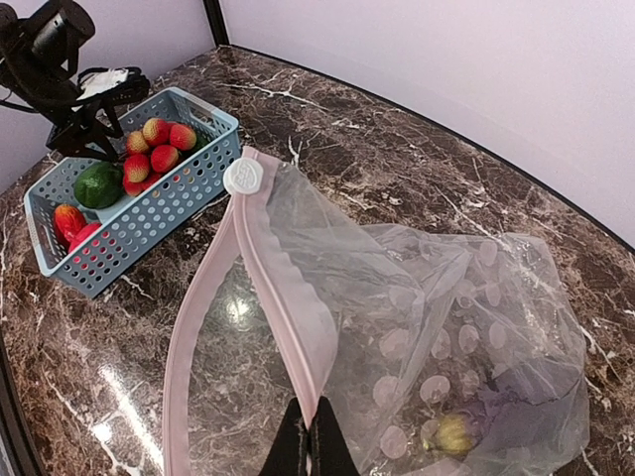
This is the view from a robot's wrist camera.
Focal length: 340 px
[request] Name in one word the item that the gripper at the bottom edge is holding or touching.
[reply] Bag
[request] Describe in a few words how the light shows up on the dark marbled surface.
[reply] Bright, glossy reflections
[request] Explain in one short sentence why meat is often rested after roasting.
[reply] Resting lets the juices settle so less is lost when the meat is cut.
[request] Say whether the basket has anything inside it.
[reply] Yes, it has items inside.
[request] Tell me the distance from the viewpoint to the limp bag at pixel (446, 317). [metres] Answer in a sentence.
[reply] The depth at the limp bag at pixel (446, 317) is 0.304 meters.
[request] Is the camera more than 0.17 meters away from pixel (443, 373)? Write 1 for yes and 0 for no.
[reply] 1
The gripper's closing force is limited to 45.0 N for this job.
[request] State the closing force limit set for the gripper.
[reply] 45.0 N
